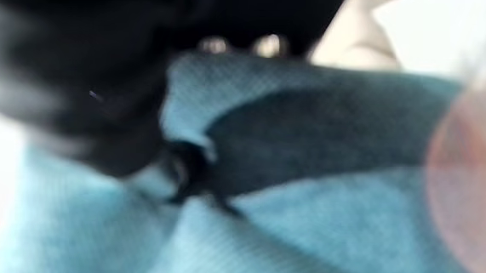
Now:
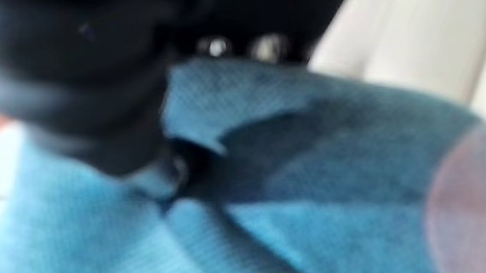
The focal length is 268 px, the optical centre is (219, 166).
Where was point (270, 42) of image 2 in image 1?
moved
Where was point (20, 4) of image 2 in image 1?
on the gripper
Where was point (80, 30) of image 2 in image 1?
on the gripper
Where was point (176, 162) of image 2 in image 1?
on the gripper
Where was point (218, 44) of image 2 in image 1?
moved
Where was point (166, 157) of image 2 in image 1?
on the gripper
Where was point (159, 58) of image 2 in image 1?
on the gripper
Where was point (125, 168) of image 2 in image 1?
on the gripper
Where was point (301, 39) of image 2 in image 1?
on the gripper
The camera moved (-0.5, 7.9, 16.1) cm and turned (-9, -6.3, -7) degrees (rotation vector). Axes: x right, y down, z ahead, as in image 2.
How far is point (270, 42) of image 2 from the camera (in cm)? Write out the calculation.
In image 1: it moved, so can't triangulate
Depth: about 7.9 cm
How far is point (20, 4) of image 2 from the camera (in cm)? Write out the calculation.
In image 1: it moves with the camera, so can't triangulate
Depth: about 3.7 cm
